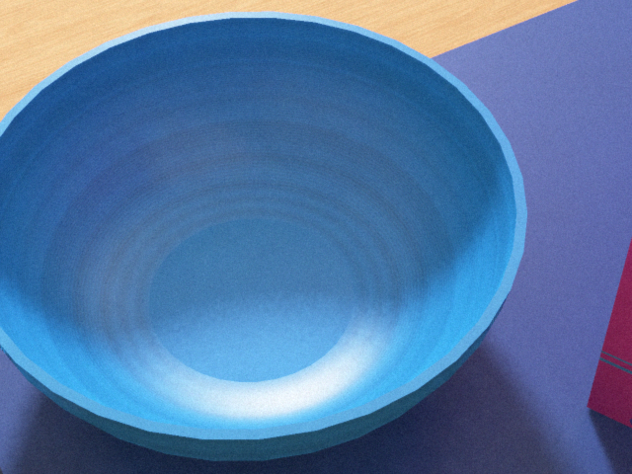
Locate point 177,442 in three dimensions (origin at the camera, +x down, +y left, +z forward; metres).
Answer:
(0.052, 0.035, 0.339)

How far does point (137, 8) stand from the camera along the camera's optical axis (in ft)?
5.516

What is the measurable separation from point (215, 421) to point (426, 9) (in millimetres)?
1341

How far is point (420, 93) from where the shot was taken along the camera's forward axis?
0.428 m

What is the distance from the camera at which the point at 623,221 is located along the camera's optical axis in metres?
0.445

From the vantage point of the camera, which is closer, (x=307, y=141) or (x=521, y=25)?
(x=307, y=141)

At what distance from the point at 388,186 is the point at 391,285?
35 mm

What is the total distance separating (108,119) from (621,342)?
17.9cm

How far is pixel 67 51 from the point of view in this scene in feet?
5.350

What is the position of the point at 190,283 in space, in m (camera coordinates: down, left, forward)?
(0.015, 0.040, 0.425)

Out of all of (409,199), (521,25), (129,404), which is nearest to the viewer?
(129,404)

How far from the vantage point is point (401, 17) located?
5.464 feet

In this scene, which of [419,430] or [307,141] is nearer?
[419,430]

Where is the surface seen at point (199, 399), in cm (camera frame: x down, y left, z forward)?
(4.8, 3.4, 39.6)

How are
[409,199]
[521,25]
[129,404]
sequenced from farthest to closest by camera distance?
[521,25] > [409,199] > [129,404]

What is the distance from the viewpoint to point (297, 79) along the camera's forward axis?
1.464ft

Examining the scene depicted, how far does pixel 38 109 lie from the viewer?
1.364ft

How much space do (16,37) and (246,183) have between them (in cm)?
126.9

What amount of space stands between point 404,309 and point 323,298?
2.6 cm

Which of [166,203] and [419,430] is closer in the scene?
[419,430]

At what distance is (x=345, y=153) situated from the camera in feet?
1.461

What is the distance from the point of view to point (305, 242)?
43.6 centimetres
